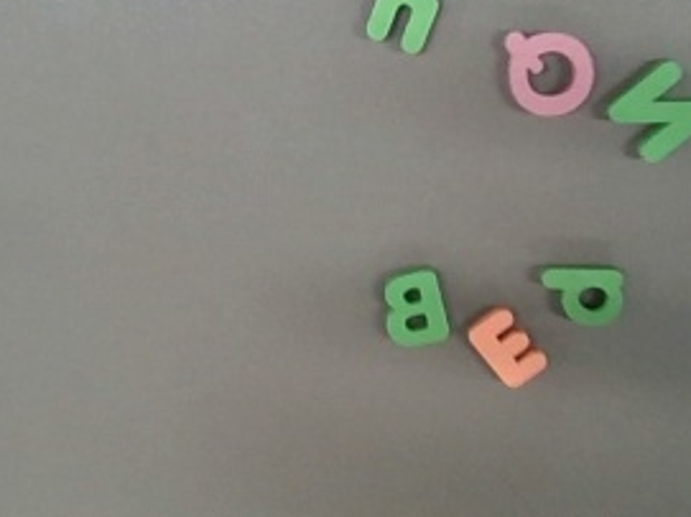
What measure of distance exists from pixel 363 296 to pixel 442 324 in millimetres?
35

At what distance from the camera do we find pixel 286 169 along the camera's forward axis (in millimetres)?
407

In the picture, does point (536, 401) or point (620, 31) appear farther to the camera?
point (536, 401)

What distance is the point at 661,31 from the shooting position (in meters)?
0.386

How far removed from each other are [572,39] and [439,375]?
5.96 inches

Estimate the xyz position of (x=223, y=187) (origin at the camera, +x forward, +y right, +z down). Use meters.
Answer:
(0.410, -0.051, -0.030)

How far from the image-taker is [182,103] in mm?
401

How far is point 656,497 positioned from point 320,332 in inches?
6.54

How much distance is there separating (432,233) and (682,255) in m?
0.103

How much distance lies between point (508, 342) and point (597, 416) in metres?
0.055

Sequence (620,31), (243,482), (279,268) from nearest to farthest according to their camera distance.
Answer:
(620,31), (279,268), (243,482)

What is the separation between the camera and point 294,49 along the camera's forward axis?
39.3cm

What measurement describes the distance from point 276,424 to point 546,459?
0.120 meters

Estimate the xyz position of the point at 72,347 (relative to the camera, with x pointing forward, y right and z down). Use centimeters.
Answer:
(43.4, -12.0, 3.9)

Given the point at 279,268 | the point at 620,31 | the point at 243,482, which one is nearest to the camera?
the point at 620,31

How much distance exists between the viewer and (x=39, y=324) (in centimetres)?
43.1

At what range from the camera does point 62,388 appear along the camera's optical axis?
1.440ft

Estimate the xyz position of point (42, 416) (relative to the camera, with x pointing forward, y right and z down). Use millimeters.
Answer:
(444, -137, 71)

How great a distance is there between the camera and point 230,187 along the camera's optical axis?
410 mm

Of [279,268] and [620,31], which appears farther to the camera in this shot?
[279,268]

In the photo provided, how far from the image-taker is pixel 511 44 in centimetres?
38.2

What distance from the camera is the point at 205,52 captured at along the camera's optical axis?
395mm

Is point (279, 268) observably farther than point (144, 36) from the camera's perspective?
Yes
